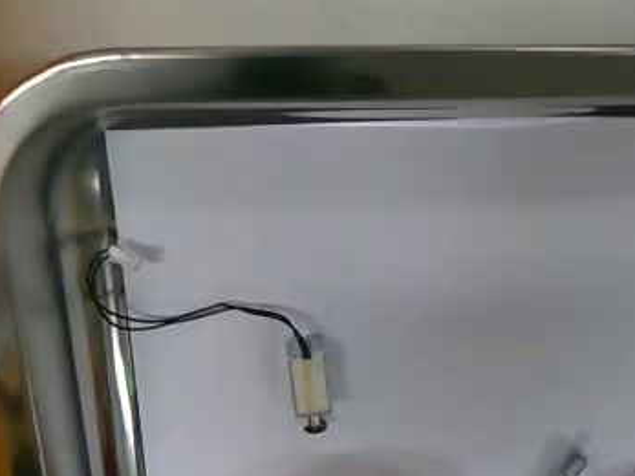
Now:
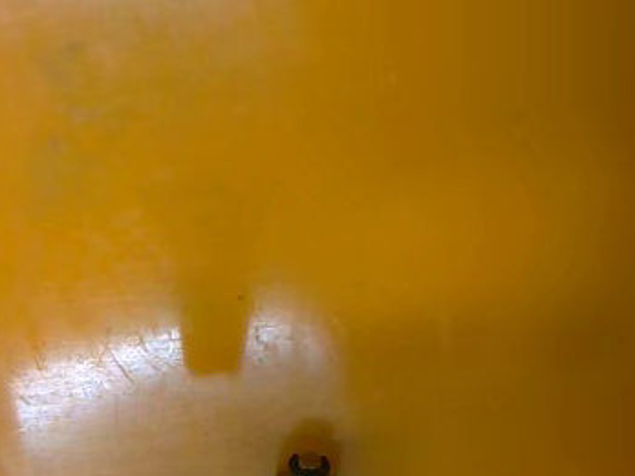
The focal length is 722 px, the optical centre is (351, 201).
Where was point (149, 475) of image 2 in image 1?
out of view
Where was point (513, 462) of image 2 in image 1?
out of view
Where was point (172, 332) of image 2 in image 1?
out of view
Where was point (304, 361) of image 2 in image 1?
out of view
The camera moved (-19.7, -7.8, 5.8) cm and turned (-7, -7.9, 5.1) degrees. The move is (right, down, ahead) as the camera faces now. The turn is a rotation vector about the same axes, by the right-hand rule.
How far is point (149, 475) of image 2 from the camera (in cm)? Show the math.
Same point in image 1: out of view, so can't triangulate
Depth ≈ 12.5 cm
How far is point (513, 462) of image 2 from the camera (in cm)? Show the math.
Same point in image 1: out of view, so can't triangulate
Depth ≈ 12.7 cm
